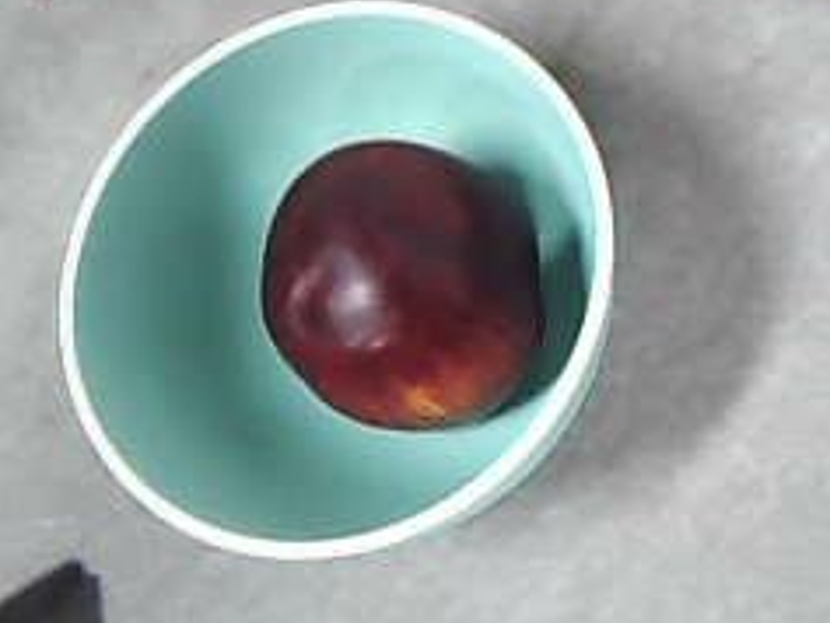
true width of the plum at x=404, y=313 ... 0.06 meters
